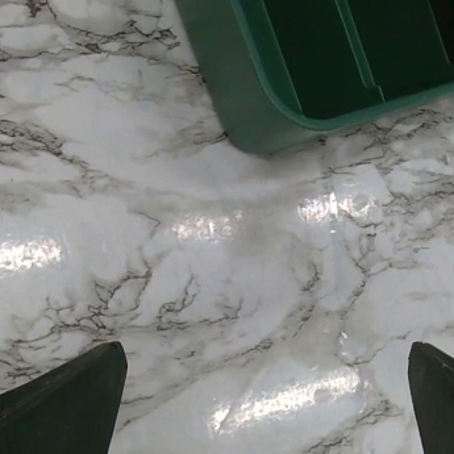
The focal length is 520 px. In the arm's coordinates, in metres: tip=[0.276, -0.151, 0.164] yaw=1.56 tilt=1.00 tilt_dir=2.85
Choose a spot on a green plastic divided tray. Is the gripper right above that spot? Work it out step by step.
Green plastic divided tray: pixel (309, 53)
Where the gripper would land: (165, 341)
Offset right in the image ~ 0.070 m
Offset up in the image ~ 0.161 m
Image right, in the arm's axes = (cos(yaw), sin(yaw)) = (cos(1.56), sin(1.56)) = (0.011, 1.000)
Image up, in the arm's axes = (-sin(yaw), cos(yaw)) = (-1.000, 0.011)
Move = offset right * image right + offset up * image up = 0.070 * (0.011, 1.000) + 0.161 * (-1.000, 0.011) = (-0.160, 0.072) m
Goal = tip + move = (0.276, -0.151) + (-0.160, 0.072) = (0.116, -0.079) m
Length of the move = sqrt((-0.160)**2 + 0.072**2) = 0.175 m
Lined up (within 0.02 m)? 0.175 >= 0.02, so no
